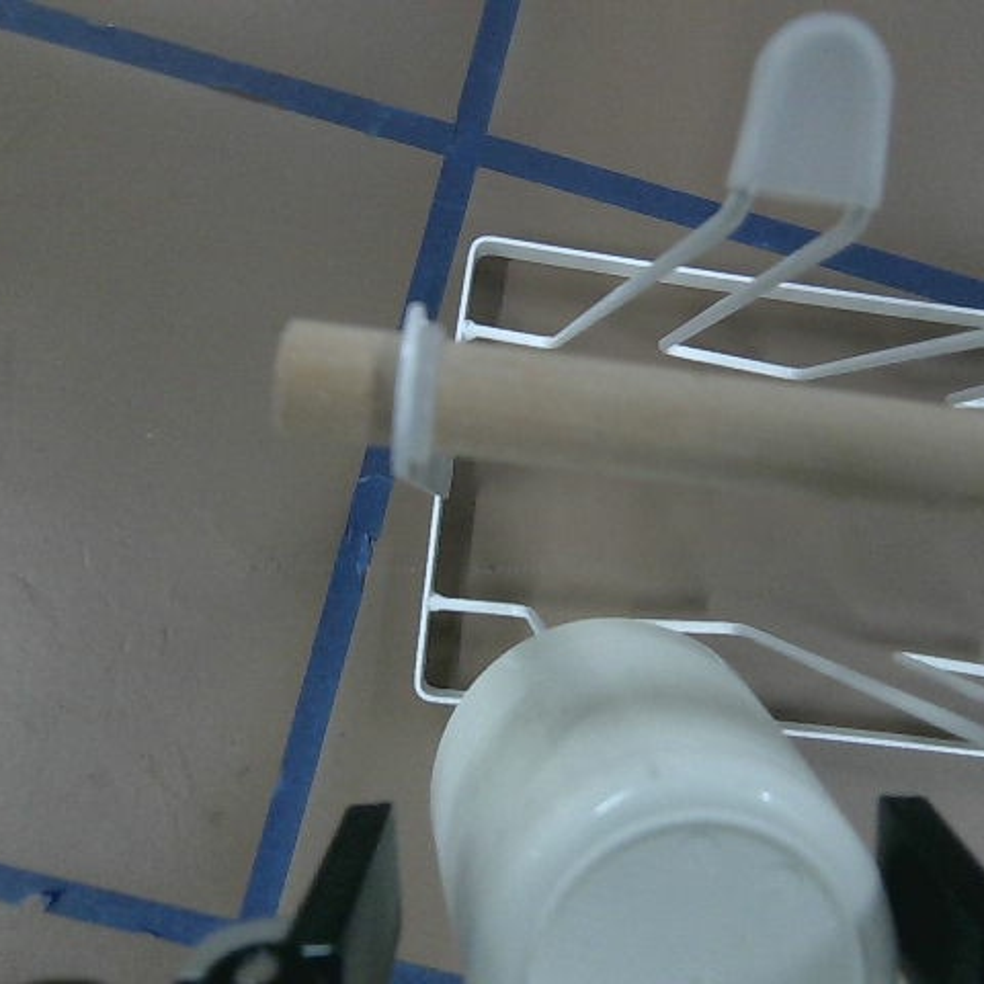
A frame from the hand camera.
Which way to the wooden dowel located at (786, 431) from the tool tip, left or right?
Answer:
Right.
